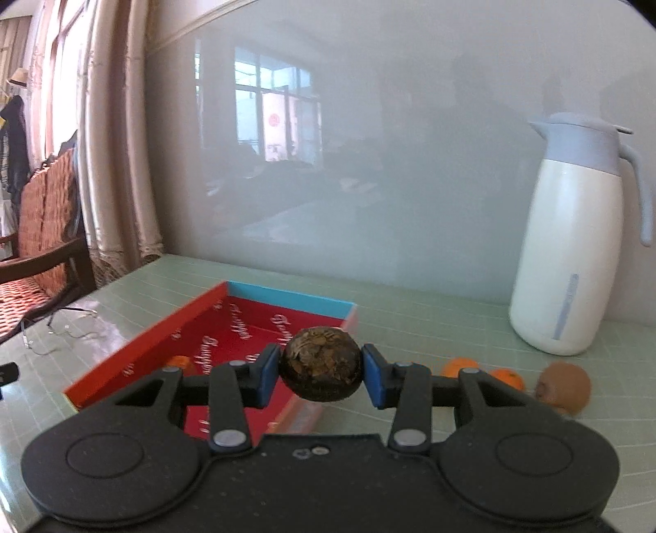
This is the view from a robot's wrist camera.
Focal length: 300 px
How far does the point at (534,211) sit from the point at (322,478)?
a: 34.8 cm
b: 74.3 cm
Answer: a: 34.8 cm
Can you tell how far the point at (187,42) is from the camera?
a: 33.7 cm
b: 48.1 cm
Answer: b: 48.1 cm
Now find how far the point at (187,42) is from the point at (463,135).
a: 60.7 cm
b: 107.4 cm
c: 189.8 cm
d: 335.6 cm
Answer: a: 60.7 cm
